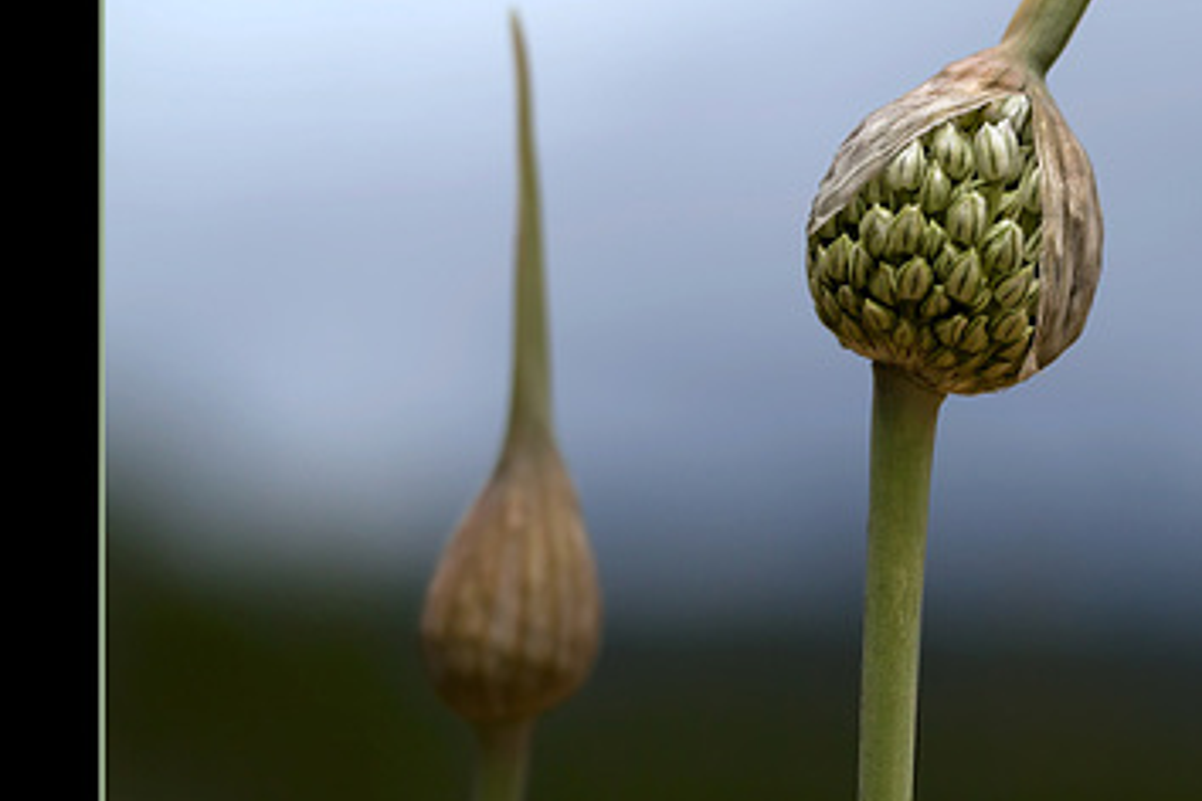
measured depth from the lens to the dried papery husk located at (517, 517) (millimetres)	464
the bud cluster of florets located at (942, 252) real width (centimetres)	3.4
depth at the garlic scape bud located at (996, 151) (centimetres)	46.7
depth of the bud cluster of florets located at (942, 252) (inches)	18.4
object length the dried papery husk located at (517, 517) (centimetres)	11.1
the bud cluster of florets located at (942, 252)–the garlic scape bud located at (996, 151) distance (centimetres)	1.8
